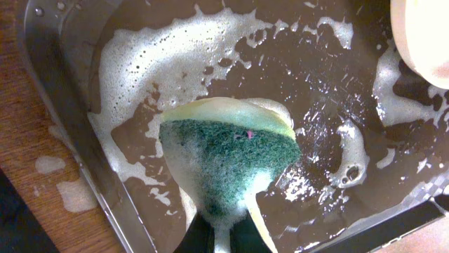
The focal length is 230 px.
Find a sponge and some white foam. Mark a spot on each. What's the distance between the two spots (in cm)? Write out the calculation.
Sponge: at (229, 146), depth ≈ 7.4 cm
White foam: at (384, 162), depth ≈ 22.7 cm
Difference across the image ≈ 16.2 cm
Depth difference = 22.7 - 7.4 = 15.3 cm
Distance = √(difference across the image² + depth difference²) = √(16.2² + 15.3²) = 22.3 cm
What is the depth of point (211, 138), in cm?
7.5
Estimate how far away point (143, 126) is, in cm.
15.7
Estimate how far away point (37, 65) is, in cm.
12.4
